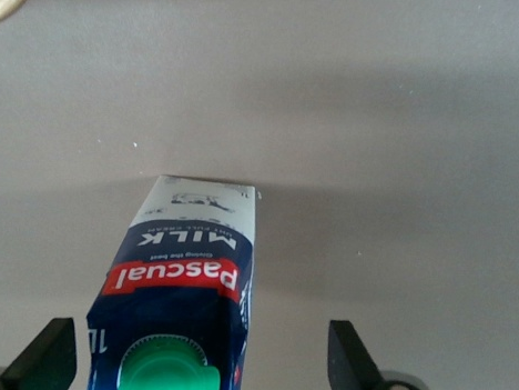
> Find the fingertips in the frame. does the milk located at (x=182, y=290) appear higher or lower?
higher
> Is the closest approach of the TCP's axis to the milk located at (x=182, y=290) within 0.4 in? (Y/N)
N
